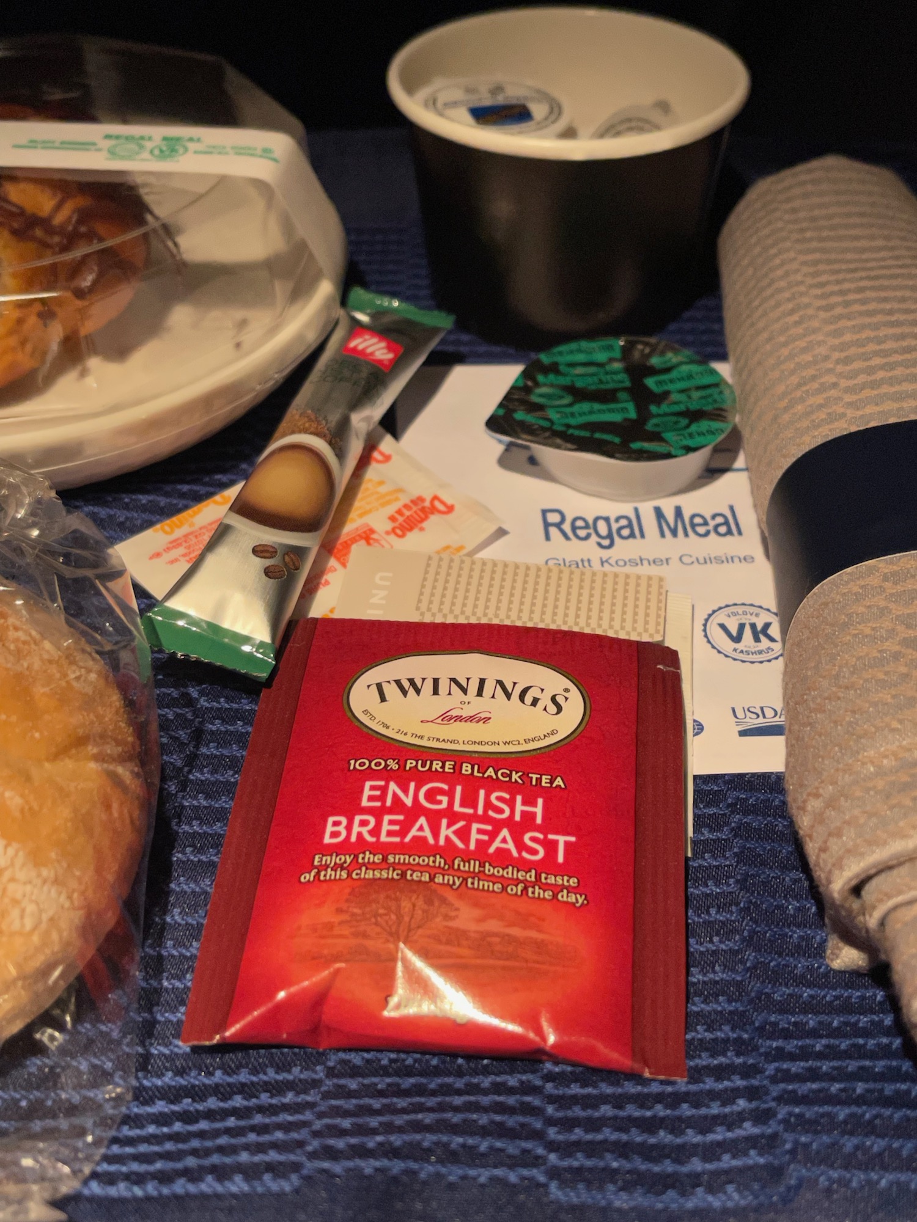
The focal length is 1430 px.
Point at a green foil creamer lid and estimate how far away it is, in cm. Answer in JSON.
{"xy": [616, 399], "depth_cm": 26.0}
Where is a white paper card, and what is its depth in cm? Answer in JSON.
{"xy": [628, 540], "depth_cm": 25.3}
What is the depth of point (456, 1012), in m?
0.189
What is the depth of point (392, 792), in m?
0.204
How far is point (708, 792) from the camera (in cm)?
21.8
